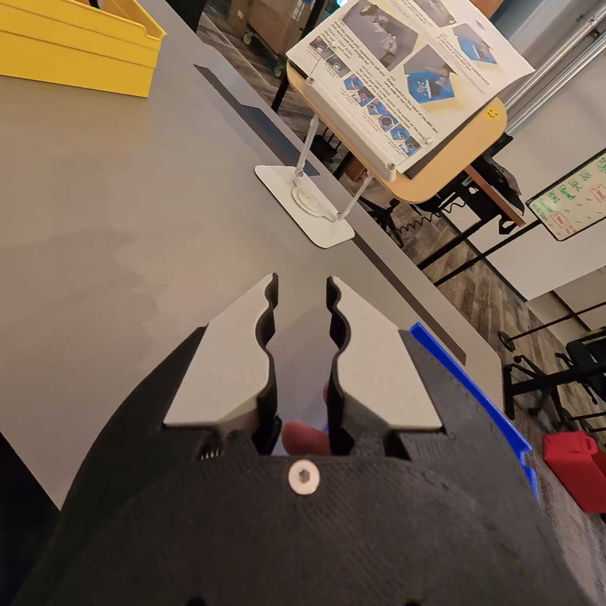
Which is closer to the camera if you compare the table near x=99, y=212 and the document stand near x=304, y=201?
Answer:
table
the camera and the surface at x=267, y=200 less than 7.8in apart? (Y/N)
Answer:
N
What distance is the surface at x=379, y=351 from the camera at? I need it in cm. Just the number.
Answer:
8.4
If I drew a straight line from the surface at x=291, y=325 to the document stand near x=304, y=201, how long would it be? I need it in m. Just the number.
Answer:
0.311
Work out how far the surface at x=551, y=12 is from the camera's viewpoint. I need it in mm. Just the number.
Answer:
2435
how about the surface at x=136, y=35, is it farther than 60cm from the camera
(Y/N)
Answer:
N
